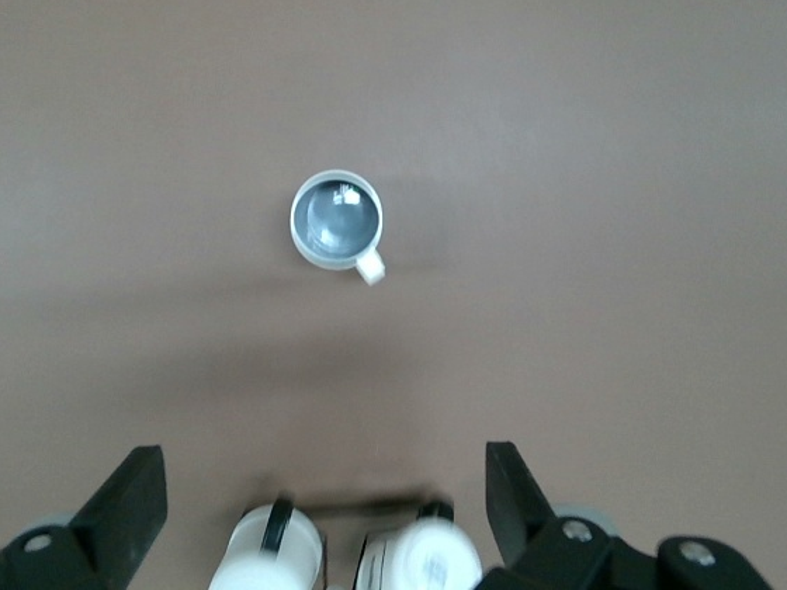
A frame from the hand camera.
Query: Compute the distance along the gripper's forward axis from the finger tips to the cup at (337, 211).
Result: Close to 403 mm.
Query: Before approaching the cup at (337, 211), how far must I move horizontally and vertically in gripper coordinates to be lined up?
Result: Go 10 mm to the left and 58 mm up.
